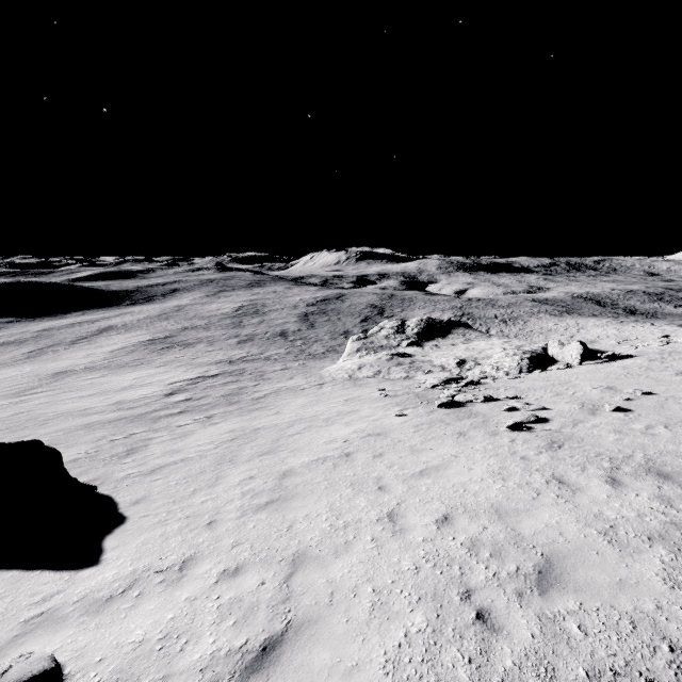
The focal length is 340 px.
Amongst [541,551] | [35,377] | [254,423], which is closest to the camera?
[541,551]

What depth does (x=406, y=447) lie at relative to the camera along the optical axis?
1148 cm

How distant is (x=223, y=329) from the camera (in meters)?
67.8

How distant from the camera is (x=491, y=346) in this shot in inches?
1404

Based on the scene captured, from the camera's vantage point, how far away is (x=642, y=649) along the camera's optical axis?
12.8ft

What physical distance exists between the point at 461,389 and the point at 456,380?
4178mm

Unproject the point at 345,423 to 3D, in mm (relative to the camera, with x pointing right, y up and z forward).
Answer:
(218, -3754, 15500)

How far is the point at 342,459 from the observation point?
432 inches

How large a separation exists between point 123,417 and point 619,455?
2405cm

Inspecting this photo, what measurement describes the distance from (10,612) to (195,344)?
54.1 meters

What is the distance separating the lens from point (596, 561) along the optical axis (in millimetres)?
5312

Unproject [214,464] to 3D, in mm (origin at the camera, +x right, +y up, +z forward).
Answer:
(-4406, -4295, 11898)

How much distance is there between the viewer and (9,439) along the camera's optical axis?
18094 millimetres

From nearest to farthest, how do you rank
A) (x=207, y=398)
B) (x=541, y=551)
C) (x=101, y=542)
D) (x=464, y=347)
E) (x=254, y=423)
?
1. (x=541, y=551)
2. (x=101, y=542)
3. (x=254, y=423)
4. (x=207, y=398)
5. (x=464, y=347)

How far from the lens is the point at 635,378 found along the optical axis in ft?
56.7

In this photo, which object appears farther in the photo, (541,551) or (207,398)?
(207,398)

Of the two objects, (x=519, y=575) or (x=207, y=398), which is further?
(x=207, y=398)

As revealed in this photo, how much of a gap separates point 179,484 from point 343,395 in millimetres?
13489

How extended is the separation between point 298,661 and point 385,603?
137 centimetres

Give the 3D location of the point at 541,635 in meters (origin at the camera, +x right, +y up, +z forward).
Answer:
(2.46, -3.60, 4.17)

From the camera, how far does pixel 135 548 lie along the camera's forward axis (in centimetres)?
723

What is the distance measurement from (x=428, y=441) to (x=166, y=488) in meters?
8.44

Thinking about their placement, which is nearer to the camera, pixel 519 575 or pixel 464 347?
pixel 519 575
